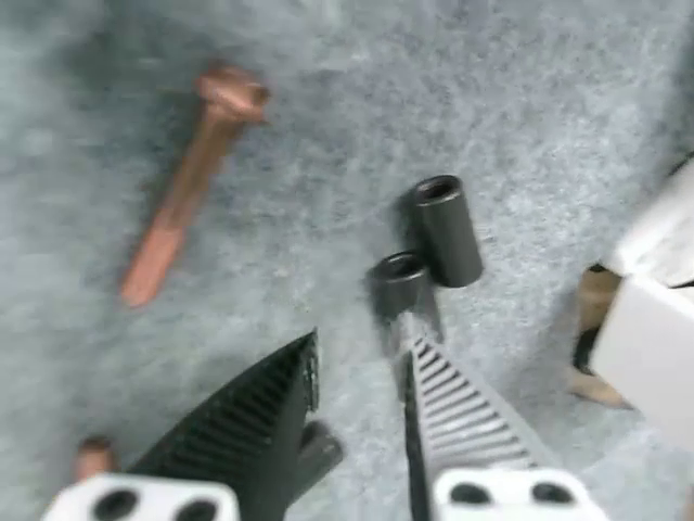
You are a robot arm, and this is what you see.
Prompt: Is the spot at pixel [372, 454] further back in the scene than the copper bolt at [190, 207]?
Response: Yes.

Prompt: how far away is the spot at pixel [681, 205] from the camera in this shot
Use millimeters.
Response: ~182 mm.

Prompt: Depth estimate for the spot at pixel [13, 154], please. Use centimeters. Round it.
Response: ~13 cm.

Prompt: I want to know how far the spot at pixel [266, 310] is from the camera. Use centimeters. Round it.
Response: ~17 cm.

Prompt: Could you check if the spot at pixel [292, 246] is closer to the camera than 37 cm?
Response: Yes.

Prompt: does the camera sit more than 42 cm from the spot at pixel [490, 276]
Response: No.

